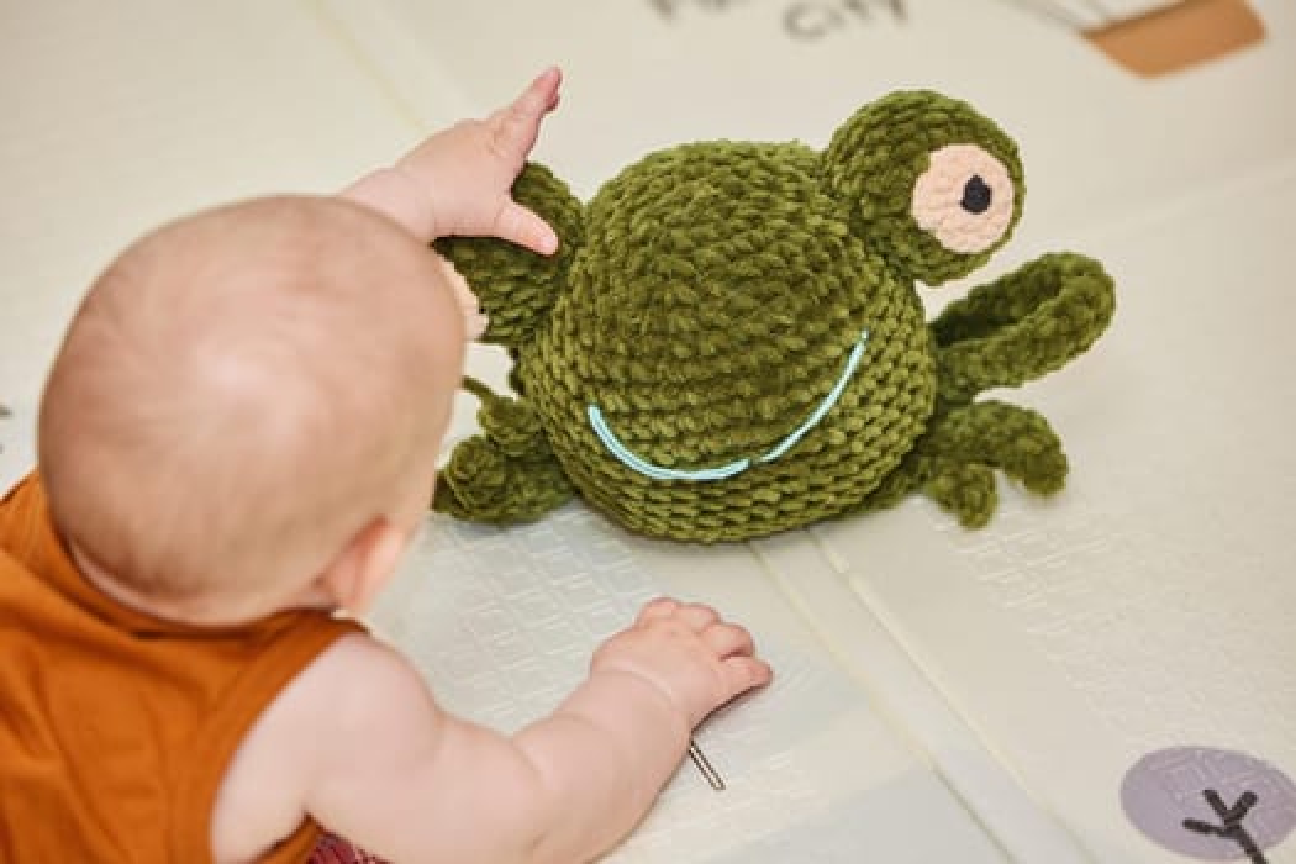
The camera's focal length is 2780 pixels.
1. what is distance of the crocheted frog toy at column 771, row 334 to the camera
roughly 101.3 centimetres
